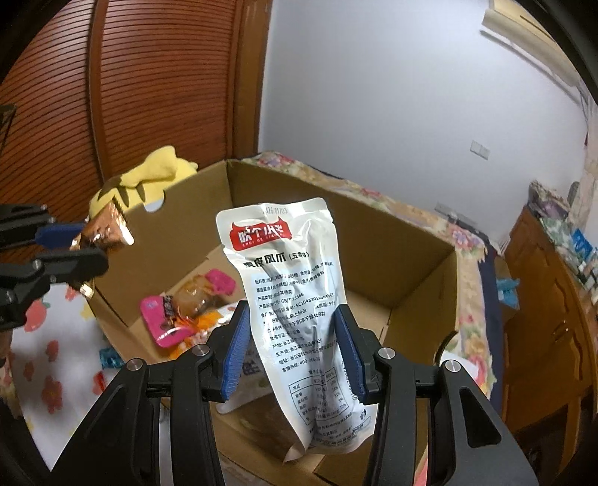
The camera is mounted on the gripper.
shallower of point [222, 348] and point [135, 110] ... point [222, 348]
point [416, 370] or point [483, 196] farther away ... point [483, 196]
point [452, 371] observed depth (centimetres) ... 6.1
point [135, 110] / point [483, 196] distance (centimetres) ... 227.4
